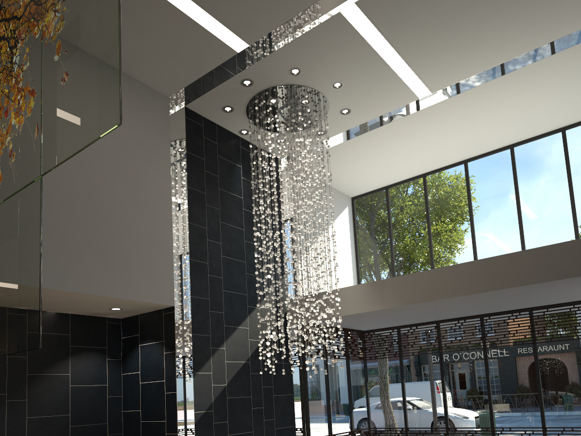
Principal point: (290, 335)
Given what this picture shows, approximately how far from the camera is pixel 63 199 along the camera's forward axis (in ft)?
18.8

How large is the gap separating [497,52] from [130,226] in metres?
5.49

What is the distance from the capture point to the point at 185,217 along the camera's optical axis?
284 inches

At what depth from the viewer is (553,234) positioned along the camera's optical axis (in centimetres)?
873

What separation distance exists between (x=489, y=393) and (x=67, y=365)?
7289 millimetres

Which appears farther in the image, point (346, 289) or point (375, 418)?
point (375, 418)

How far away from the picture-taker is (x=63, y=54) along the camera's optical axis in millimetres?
1558

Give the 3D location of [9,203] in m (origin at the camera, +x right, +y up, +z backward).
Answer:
(-1.00, 0.47, -1.74)

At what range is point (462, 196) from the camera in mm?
9789

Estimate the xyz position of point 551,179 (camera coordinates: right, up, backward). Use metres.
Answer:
(4.69, 2.81, -8.81)

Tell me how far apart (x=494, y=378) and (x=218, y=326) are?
5311 mm

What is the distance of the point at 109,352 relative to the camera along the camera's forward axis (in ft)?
24.4

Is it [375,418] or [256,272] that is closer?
[256,272]

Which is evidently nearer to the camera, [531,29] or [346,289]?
[531,29]

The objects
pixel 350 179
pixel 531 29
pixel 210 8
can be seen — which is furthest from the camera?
pixel 350 179

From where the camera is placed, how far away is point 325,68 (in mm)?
6803

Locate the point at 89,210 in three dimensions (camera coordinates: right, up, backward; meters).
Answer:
(-2.46, 1.53, -6.00)

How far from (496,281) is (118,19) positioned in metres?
6.64

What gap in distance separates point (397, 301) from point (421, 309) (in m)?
0.61

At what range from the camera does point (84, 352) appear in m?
7.10

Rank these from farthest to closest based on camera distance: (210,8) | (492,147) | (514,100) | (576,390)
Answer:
1. (492,147)
2. (576,390)
3. (514,100)
4. (210,8)

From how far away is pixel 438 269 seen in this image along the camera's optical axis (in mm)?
7587

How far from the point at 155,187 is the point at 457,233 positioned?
6.01m
